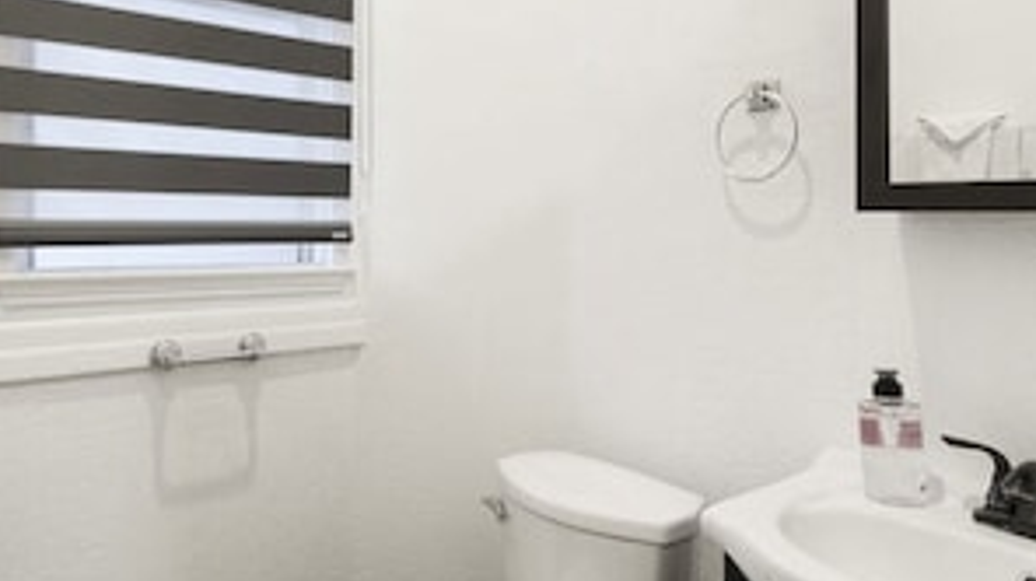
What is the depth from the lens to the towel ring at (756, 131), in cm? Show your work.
Edges: (754, 79), (754, 185)
True size across the line of sight ≈ 16.6 cm
Size in the image = 185 − 79 = 106 px
Focal length ≈ 810 px
Depth = focal length × true size / size in the image = 810 × 16.6 / 106 = 126.8 cm
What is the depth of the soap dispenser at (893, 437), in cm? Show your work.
Edges: (877, 368), (913, 507)
True size across the line of sight ≈ 17.7 cm
Size in the image = √((913 − 877)² + (507 − 368)²) = 144 px
Depth = focal length × true size / size in the image = 810 × 17.7 / 144 = 99.6 cm
